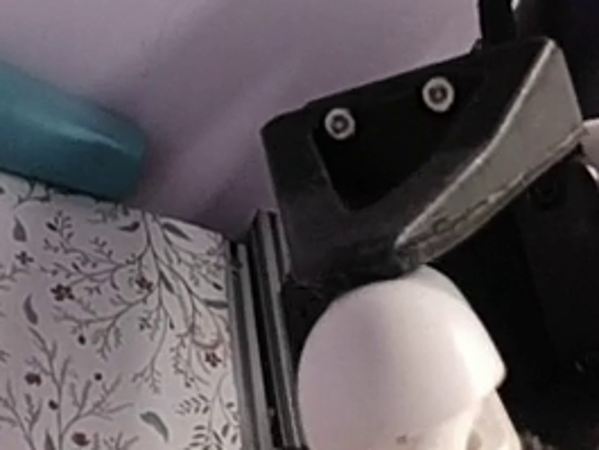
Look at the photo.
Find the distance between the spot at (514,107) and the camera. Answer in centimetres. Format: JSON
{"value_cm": 12.5}

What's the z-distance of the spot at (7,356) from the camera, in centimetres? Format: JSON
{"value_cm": 52.2}

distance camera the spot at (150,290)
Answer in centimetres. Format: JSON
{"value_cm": 64.6}

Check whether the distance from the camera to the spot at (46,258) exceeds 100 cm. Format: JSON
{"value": false}

